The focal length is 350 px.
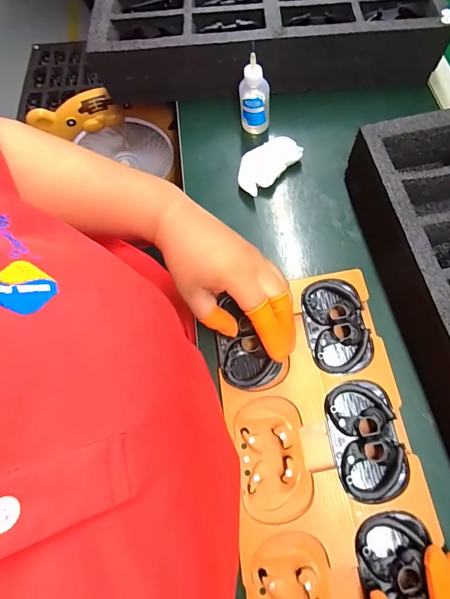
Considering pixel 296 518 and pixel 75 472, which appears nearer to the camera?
pixel 75 472

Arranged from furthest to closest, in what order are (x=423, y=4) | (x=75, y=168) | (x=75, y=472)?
(x=423, y=4), (x=75, y=168), (x=75, y=472)

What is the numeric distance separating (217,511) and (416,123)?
36.9cm

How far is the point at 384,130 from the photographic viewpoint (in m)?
0.309

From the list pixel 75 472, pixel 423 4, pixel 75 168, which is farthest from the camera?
pixel 423 4

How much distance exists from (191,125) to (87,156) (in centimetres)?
18.4

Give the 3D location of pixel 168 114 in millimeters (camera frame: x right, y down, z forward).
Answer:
(-95, -324, 567)

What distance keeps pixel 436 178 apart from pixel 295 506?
12.23 inches

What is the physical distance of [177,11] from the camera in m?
0.389

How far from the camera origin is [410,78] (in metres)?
0.405

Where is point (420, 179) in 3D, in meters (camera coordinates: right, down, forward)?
(0.185, -0.114, 0.295)

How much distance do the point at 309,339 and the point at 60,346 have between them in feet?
0.761

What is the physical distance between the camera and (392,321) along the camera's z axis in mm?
353

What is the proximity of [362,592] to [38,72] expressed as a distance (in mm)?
1381

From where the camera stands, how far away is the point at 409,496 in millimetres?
295

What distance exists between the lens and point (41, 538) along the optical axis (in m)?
0.165

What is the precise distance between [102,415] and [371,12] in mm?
511

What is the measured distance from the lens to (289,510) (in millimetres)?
310

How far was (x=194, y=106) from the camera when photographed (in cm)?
44.6

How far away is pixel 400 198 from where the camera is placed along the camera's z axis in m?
0.289

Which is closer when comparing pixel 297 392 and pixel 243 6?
pixel 297 392

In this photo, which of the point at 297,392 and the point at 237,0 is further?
the point at 237,0

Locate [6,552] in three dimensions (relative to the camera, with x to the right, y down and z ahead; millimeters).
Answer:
(-79, 90, 158)
